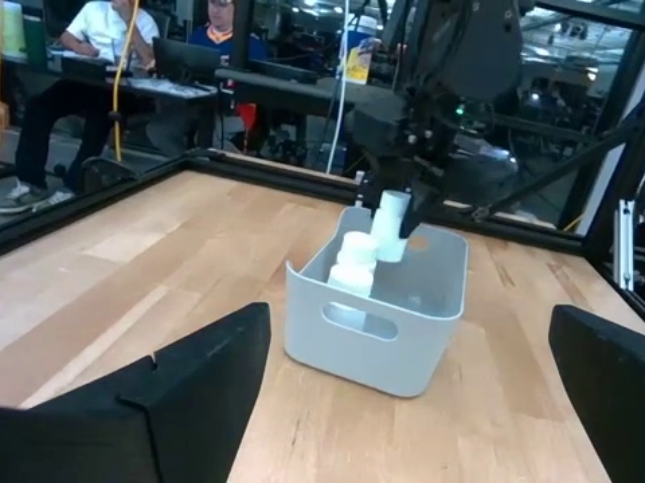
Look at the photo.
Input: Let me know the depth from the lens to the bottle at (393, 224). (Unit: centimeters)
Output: approximately 42.9 centimeters
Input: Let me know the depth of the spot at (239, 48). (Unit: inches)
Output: approximately 45.4 inches
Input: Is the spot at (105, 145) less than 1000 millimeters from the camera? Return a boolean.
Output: false
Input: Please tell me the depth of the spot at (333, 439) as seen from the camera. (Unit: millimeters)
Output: approximately 294 millimeters
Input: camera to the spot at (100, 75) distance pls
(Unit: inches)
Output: approximately 83.0 inches
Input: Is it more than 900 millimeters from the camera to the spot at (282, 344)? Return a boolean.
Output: false
